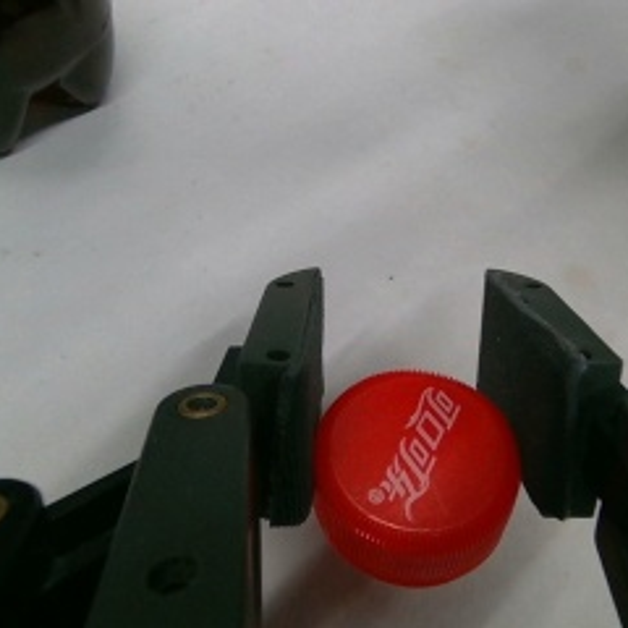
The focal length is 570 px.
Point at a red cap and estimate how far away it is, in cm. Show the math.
Position in the image: (419, 474)
Opposite edges: (413, 585), (422, 373)
Size in pixels = sqrt((422 - 413)^2 + (585 - 373)^2) = 212 px
Real size ≈ 3.0 cm
Depth = focal length * real size / size in pixels = 570 * 3.0 / 212 = 8.1 cm
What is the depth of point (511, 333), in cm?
9.2
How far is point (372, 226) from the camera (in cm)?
13.9
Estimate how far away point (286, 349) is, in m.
0.080
